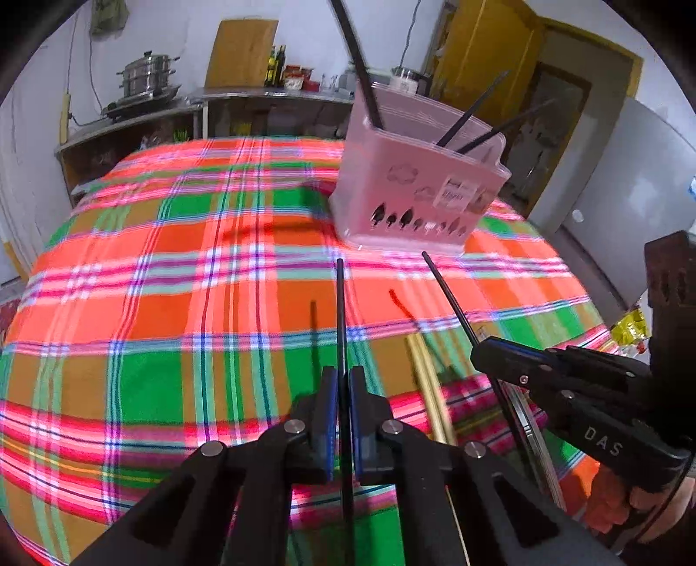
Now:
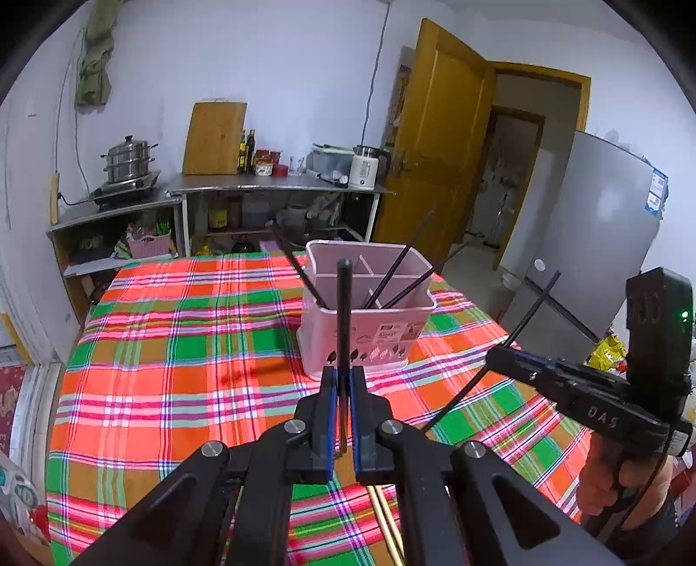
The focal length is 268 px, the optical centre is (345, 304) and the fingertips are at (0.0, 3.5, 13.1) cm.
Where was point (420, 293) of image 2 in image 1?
[494, 154]
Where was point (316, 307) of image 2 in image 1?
[369, 134]
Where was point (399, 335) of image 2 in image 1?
[465, 202]
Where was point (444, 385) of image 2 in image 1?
[506, 285]
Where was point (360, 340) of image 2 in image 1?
[419, 194]
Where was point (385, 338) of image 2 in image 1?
[448, 202]
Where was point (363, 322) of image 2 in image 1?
[428, 165]
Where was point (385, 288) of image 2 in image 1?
[450, 142]
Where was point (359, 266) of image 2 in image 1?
[420, 118]
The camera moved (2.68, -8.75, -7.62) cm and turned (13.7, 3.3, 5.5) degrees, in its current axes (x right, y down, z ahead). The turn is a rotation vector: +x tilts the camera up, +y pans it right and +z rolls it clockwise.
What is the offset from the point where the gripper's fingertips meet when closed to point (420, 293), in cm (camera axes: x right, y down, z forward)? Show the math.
In image 1: (494, 154)
Lens distortion: too large to triangulate
Depth by eye ≈ 33.5 cm
Right of the camera ≈ 9.7 cm
Down from the camera ≈ -1.5 cm
From the fingertips = (right, down, depth) - fingertips = (9.7, -1.5, 33.5) - (0.0, 3.5, 13.1) = (9.7, -5.0, 20.4) cm
Would closing now pinch that exact spot? no
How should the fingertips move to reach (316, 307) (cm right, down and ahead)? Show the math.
In image 1: (369, 134)
Lens distortion: too large to triangulate
Depth by eye ≈ 26.6 cm
Right of the camera = (x - centre x) · depth / focal length = (316 - 345) · 26.6 / 268 = -2.9 cm
Down from the camera = (y - centre y) · depth / focal length = (307 - 304) · 26.6 / 268 = 0.3 cm
From the fingertips = (right, down, depth) - fingertips = (-2.9, 0.3, 26.6) - (0.0, 3.5, 13.1) = (-2.9, -3.2, 13.5) cm
Would closing now pinch that exact spot? no
